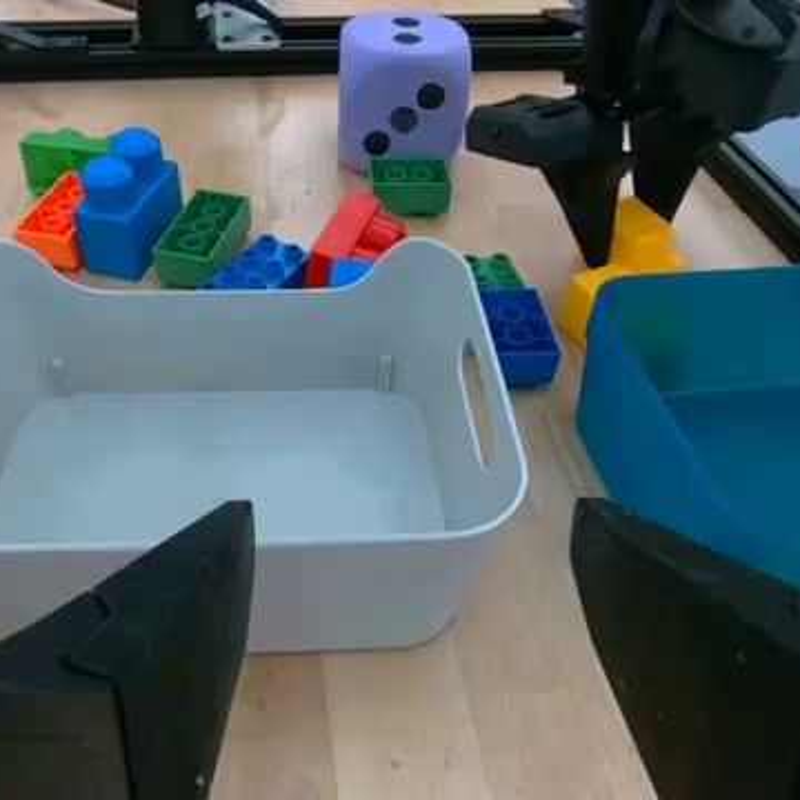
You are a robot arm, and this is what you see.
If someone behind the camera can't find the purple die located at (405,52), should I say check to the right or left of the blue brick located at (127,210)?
right
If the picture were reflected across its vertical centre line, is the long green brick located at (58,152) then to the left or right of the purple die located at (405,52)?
right
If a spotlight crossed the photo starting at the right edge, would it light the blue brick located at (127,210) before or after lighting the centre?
after
